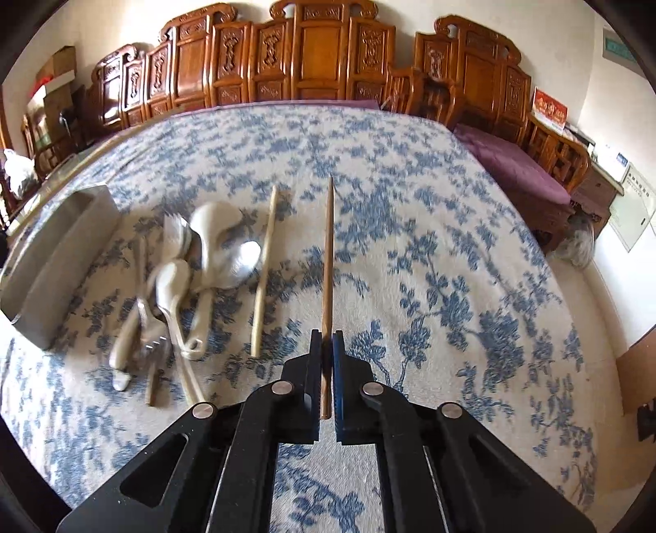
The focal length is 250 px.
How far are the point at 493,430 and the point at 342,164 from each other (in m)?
0.338

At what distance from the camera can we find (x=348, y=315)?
0.177 m

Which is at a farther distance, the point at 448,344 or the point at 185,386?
the point at 448,344

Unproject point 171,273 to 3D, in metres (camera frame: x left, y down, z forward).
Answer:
(0.119, -0.003, 0.169)

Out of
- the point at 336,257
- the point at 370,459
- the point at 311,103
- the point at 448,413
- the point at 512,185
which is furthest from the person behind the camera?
the point at 311,103

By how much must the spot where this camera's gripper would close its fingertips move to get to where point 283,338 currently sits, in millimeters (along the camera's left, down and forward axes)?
(30, 4, 35)

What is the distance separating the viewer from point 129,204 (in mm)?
264

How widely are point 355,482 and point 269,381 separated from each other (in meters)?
0.082

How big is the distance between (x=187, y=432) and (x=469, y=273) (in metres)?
0.234

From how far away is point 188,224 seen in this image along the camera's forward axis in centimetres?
20.8

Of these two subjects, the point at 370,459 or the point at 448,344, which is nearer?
the point at 370,459

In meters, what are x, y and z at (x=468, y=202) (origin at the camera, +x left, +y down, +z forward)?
(-0.185, -0.098, 0.283)

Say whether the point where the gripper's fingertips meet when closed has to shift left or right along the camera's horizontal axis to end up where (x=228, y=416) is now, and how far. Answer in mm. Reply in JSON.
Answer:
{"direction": "left", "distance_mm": 34}

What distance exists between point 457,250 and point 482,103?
1.278 m

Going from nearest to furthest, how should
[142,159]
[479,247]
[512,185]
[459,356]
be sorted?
[459,356]
[479,247]
[142,159]
[512,185]

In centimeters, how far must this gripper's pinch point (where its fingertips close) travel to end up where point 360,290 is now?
7.1

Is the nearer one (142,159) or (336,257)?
(336,257)

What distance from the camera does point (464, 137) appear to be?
71.6 cm

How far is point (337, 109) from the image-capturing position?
20.40 inches

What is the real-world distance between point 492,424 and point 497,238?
208 millimetres

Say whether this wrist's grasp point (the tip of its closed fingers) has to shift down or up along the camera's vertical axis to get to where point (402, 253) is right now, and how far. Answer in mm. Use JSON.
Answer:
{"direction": "up", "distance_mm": 57}

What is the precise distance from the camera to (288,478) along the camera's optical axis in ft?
0.352

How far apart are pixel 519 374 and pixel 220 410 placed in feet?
0.667

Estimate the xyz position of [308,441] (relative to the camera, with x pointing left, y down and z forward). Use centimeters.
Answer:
(0.6, 5.1, 6.6)

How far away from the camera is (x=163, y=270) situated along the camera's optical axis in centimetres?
17.8

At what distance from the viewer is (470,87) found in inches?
33.22

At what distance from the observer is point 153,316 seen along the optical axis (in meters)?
0.161
